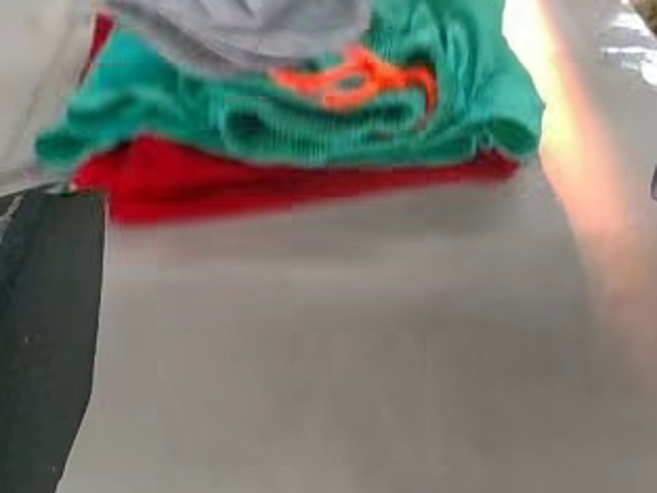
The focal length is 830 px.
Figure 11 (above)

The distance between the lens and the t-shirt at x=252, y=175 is 406mm.
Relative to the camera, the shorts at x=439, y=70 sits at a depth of 393mm.
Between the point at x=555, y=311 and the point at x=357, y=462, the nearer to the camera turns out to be the point at x=357, y=462.
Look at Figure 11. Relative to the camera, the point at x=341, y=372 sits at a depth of 324mm.
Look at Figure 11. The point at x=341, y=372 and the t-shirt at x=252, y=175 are 124mm apart.
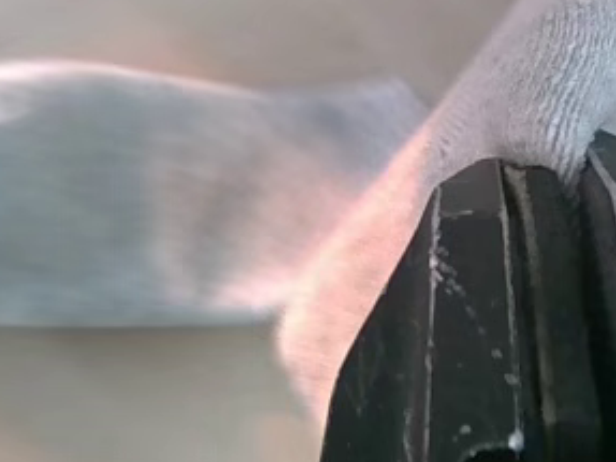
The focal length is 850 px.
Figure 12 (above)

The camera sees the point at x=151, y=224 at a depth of 217mm.
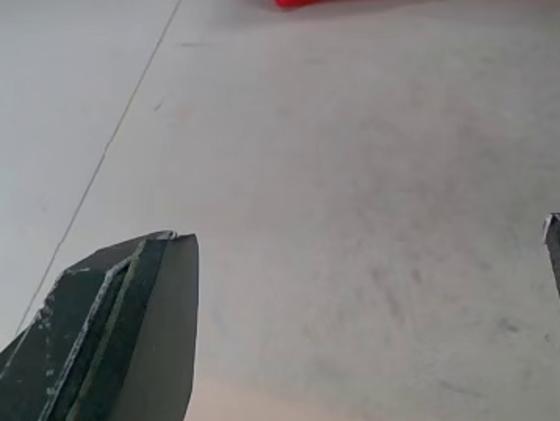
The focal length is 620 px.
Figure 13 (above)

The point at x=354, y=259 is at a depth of 276mm.
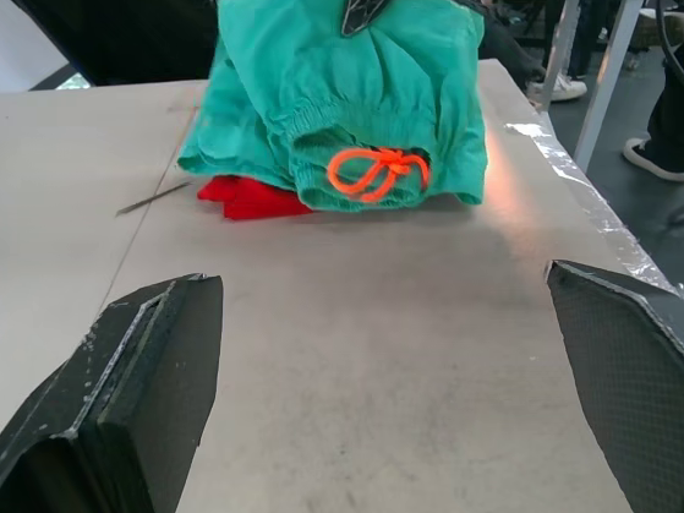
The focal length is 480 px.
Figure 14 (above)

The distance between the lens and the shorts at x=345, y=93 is 342mm.
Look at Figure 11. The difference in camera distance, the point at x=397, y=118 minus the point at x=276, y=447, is 85mm.
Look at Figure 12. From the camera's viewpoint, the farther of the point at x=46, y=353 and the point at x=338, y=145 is the point at x=338, y=145.
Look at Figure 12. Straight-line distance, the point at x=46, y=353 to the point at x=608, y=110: 150mm.
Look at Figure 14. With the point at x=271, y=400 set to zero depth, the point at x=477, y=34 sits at 115mm.
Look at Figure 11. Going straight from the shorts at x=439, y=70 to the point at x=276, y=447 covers 196mm.
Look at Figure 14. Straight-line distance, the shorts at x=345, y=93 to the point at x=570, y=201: 206mm.
